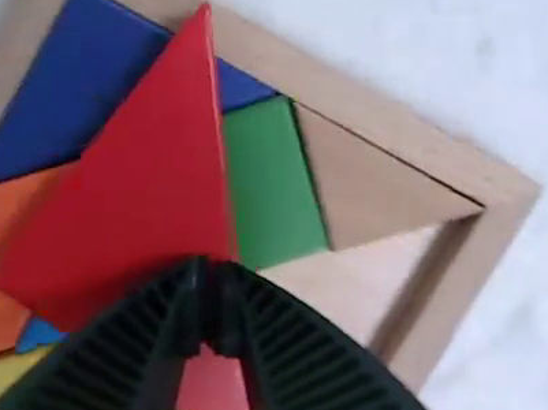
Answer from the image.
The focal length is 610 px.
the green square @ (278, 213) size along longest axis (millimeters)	35
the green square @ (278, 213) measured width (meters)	0.02
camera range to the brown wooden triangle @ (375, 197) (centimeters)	14
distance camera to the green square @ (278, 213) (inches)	5
